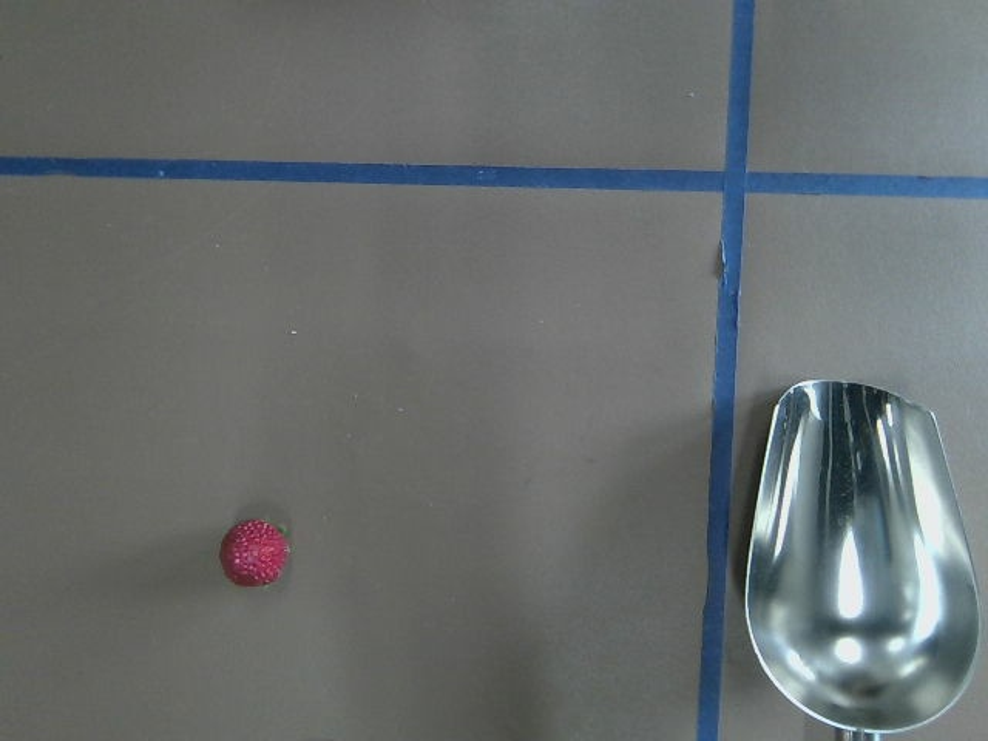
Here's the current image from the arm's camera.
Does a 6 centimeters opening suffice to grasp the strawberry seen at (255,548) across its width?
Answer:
yes
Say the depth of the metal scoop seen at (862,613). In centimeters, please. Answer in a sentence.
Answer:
Looking through the camera, the metal scoop seen at (862,613) is about 32.5 centimeters away.
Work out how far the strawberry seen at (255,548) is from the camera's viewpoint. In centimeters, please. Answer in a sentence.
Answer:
The strawberry seen at (255,548) has a depth from the camera of 33.7 centimeters.
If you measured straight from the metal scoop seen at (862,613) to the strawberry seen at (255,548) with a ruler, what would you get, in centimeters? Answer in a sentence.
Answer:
The metal scoop seen at (862,613) and the strawberry seen at (255,548) are 28.2 centimeters apart.
